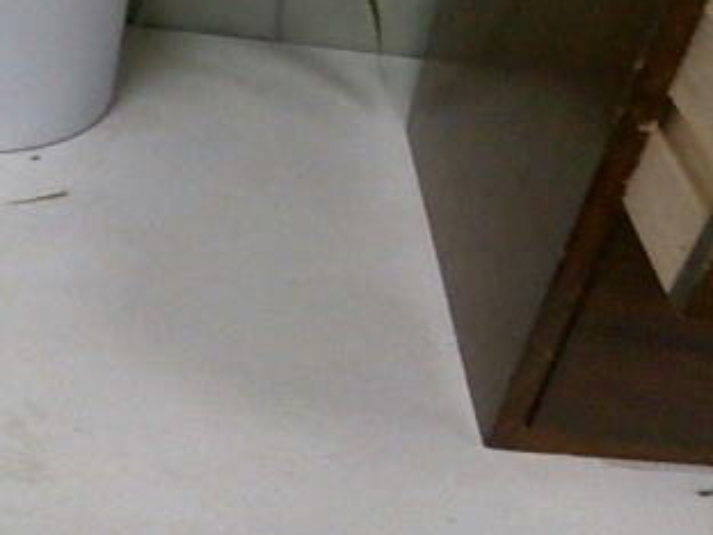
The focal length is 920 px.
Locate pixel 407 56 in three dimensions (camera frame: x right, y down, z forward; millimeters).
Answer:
(33, -142, 632)

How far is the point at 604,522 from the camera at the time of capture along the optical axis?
33.1 centimetres

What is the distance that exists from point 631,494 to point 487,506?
0.057m

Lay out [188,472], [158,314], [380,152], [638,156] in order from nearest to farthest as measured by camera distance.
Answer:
[638,156] < [188,472] < [158,314] < [380,152]

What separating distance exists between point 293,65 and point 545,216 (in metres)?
0.329

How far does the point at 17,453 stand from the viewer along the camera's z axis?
307mm

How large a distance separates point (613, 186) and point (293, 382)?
0.483 ft

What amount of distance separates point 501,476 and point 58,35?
289mm

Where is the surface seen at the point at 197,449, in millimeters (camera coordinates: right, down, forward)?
(-58, 66, 324)

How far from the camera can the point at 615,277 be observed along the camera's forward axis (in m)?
0.300

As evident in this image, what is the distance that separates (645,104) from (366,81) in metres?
0.352

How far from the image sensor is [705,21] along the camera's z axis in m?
0.252

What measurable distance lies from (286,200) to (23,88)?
0.143 m

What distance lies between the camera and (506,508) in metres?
0.329

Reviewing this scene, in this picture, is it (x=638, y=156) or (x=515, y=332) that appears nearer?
(x=638, y=156)

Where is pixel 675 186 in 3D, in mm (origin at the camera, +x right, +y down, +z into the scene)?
(85, -21, 257)

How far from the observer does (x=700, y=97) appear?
250 mm

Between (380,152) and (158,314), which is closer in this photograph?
(158,314)

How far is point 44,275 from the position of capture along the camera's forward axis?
1.275ft

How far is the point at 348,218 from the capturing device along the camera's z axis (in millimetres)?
471

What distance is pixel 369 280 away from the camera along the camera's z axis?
0.429 meters

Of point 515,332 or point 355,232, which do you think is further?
point 355,232

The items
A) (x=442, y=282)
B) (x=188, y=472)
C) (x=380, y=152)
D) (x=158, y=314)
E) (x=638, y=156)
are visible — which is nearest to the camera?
(x=638, y=156)
